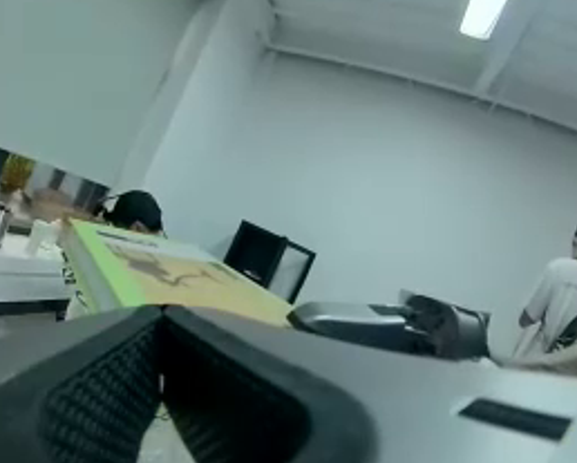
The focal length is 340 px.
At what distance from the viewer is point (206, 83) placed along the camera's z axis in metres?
2.355

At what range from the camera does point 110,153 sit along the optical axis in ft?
6.389

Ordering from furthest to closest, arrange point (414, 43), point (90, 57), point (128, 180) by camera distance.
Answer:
point (414, 43) > point (128, 180) > point (90, 57)

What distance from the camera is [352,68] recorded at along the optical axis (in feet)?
9.926

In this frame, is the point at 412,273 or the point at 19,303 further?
the point at 412,273

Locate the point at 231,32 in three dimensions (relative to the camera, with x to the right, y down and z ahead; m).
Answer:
(-0.374, -1.583, 2.395)

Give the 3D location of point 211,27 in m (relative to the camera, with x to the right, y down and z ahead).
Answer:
(-0.486, -1.480, 2.140)

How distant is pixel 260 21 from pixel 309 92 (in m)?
0.800

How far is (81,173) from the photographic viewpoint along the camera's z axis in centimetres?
178.2

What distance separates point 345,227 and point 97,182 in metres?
2.009

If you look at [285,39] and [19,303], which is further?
[285,39]

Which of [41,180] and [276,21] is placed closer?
[41,180]

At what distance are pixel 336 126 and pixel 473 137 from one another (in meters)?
1.191

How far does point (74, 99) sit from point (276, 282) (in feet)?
6.601

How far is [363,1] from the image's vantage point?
2.364 meters

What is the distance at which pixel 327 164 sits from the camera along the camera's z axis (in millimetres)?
3016

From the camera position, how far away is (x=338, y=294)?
2949mm

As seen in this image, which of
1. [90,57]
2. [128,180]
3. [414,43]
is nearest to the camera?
[90,57]

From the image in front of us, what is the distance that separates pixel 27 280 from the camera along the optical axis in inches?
58.97

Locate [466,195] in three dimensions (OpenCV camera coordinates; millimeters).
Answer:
(1491, -241, 2911)

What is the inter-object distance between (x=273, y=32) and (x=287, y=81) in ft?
1.704

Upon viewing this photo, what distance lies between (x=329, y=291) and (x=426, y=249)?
0.844 meters

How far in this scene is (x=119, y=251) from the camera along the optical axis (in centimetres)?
27.4
